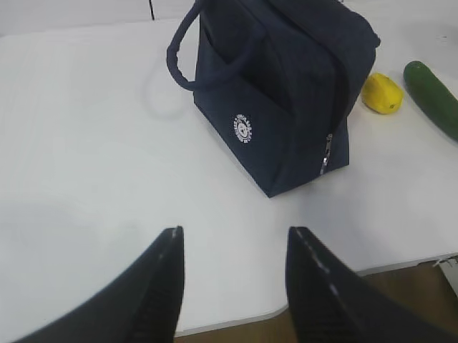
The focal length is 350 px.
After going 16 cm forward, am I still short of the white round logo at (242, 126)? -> Yes.
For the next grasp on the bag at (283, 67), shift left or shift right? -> right
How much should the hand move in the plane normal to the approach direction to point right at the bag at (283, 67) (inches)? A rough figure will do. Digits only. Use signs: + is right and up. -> [1, 2]
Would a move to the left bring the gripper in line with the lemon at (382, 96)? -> No.
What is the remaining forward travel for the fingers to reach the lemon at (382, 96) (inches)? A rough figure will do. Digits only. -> 14
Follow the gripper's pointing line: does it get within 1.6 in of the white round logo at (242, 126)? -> Yes.
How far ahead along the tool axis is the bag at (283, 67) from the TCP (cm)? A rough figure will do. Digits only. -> 18
